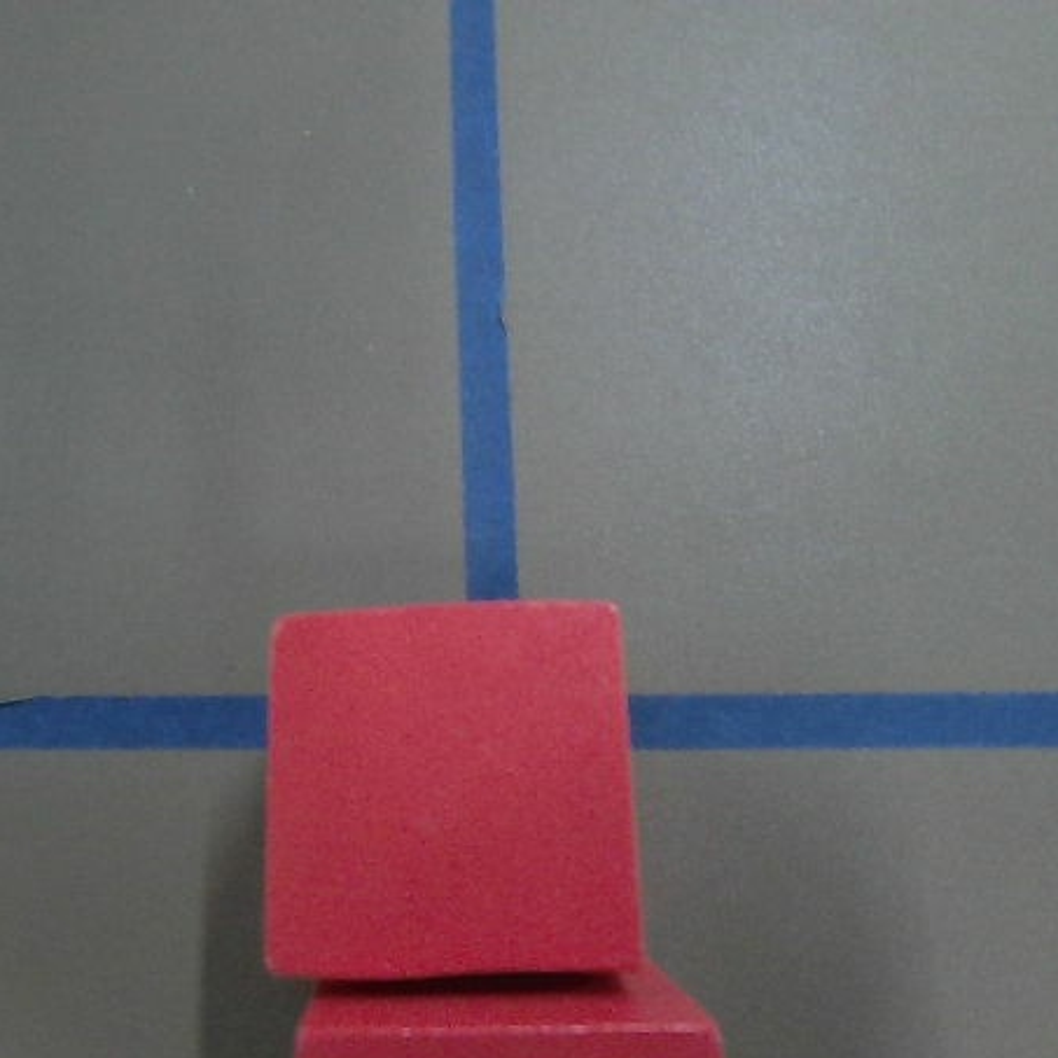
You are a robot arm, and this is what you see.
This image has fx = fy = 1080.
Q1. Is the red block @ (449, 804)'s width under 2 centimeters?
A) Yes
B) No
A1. B)

